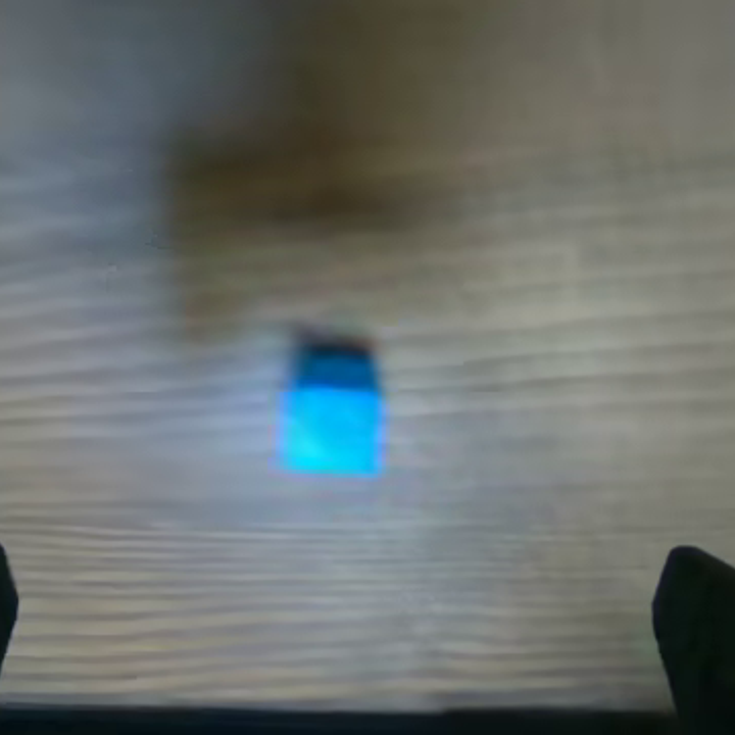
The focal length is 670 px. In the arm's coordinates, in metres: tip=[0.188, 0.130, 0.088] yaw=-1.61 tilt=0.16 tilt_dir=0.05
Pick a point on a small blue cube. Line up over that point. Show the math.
Small blue cube: at (333, 417)
Where the gripper would land: (340, 386)
Offset right in the image ≈ -0.001 m
Offset up in the image ≈ -0.009 m
Image right, in the arm's axes = (cos(yaw), sin(yaw)) = (cos(-1.61), sin(-1.61)) = (-0.039, -0.999)
Image up, in the arm's axes = (-sin(yaw), cos(yaw)) = (0.999, -0.039)
Move = offset right × image right + offset up × image up = -0.001 × (-0.039, -0.999) + (-0.009) × (0.999, -0.039) = (-0.009, 0.001) m
Target = tip + move = (0.188, 0.130) + (-0.009, 0.001) = (0.179, 0.131) m
Length of the move = √((-0.009)² + 0.001²) = 0.009 m
Lined up before the move (within 0.02 m)? 0.009 < 0.02, so yes
